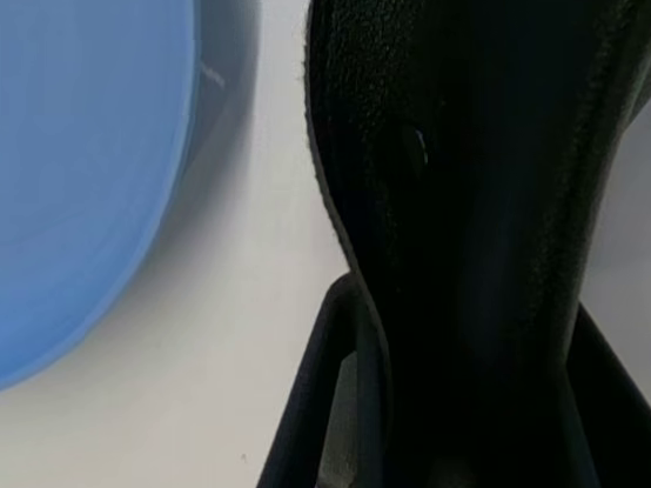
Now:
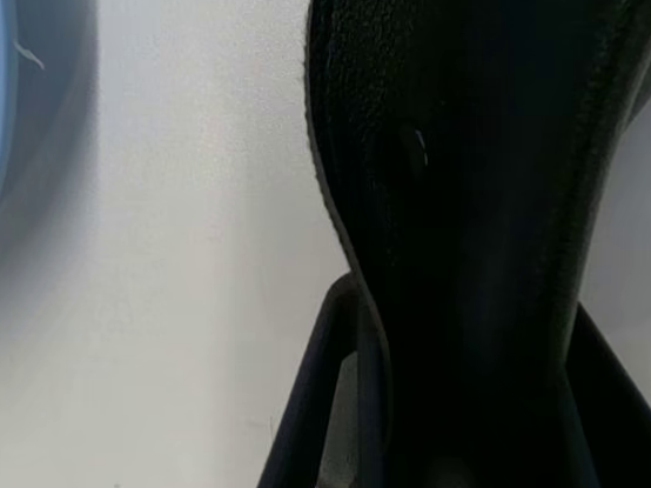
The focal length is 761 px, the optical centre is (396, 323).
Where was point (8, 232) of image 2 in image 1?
[168, 232]
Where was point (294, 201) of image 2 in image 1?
hidden
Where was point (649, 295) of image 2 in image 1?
out of view
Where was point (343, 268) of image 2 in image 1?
hidden
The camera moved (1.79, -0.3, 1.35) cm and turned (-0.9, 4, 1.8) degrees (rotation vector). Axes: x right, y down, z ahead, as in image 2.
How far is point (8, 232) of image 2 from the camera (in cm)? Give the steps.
In image 1: (168, 232)
Lens distortion: small
Corrected for the turn = (168, 232) rotated by (0.9, -4, -1.8) degrees = (105, 226)
Shift in x = 105 − 8 = 97 px
Pixels from centre = 105 − 396 = -291 px
Depth = (focal length × move right − pixels from centre × move ahead) / shift = (761 × 1.79 − (-291) × 1.35) / 97 = (1362.19 − (-392.85)) / 97 = 1755.04 / 97 = 18.1 cm
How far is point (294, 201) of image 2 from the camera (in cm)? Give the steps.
In image 1: hidden, so can't triangulate
Estimated depth ≈ 16.9 cm
